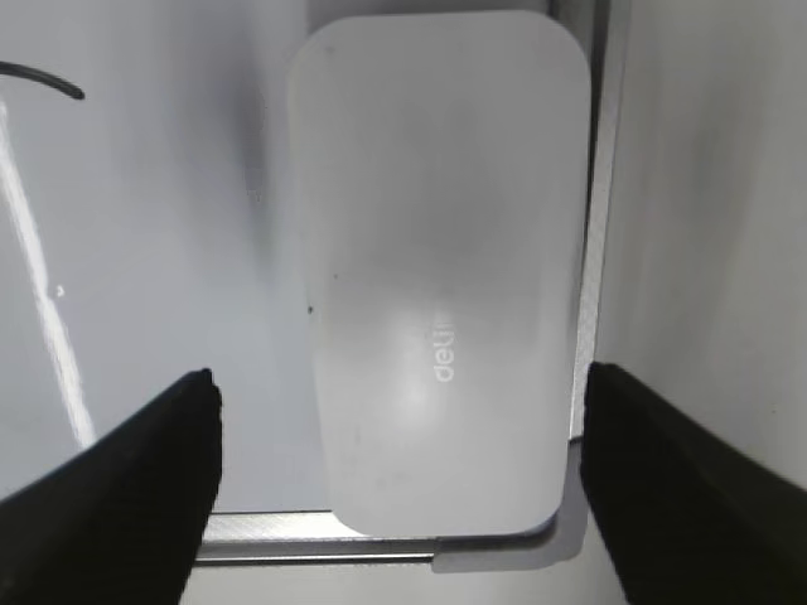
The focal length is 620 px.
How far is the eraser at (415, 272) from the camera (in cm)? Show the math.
True size ≈ 6.0 cm
Edges: (306, 275), (578, 270)
Apparent size = sqrt((578 - 306)^2 + (275 - 270)^2) = 272 px
Distance = focal length * true size / apparent size = 620 * 6.0 / 272 = 13.7 cm
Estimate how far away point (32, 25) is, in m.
0.145
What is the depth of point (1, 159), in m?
0.157
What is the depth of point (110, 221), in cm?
16.3
